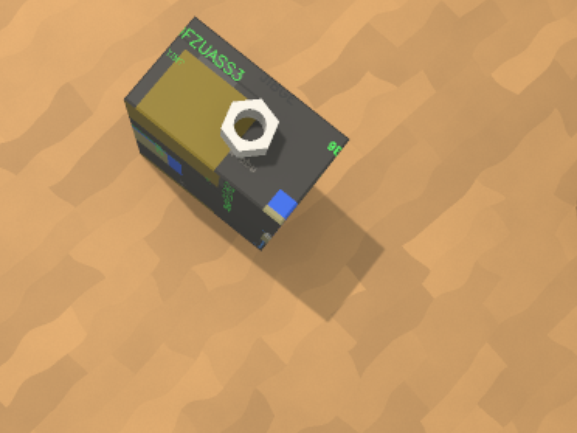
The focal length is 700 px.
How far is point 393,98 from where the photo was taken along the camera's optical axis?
1.041 feet

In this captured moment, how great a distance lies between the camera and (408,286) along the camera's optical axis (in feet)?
0.997

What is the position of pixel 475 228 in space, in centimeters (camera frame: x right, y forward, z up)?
(8.0, 31.2, -0.6)

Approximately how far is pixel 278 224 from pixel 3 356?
13.4 cm

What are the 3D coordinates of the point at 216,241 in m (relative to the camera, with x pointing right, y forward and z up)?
(-0.031, 0.296, -0.011)

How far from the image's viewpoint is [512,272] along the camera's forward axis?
31.1 cm

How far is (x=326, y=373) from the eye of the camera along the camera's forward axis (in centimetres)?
29.3

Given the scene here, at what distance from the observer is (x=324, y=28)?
12.55 inches

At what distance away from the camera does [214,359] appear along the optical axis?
0.945 ft

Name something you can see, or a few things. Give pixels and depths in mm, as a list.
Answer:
- nut [255, 112]: 227 mm
- box [196, 146]: 229 mm

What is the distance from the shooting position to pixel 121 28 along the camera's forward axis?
307 mm

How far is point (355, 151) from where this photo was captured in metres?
0.311
